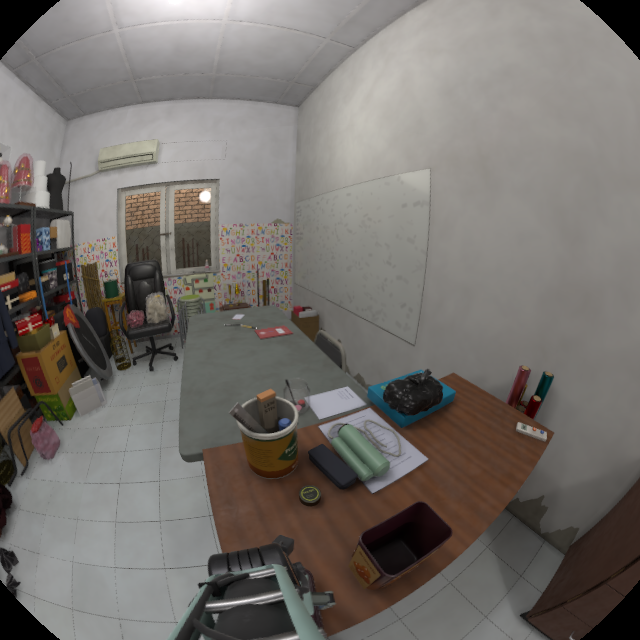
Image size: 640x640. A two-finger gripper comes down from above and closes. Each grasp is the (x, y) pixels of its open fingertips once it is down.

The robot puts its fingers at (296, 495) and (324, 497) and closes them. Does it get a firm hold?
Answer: Yes

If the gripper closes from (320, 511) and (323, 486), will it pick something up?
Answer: No

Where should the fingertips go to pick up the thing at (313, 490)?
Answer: [[295, 497], [324, 497]]

